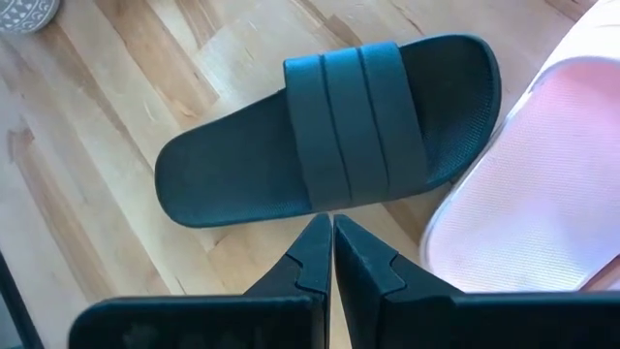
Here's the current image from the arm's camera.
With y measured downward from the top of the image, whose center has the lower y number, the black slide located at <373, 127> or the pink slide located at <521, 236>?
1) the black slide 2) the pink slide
1)

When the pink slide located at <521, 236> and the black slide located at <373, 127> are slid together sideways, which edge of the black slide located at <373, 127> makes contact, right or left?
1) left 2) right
2)

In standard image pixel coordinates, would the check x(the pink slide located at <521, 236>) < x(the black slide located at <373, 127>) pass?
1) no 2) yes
1)

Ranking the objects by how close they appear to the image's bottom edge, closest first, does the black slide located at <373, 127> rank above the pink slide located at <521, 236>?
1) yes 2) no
2)

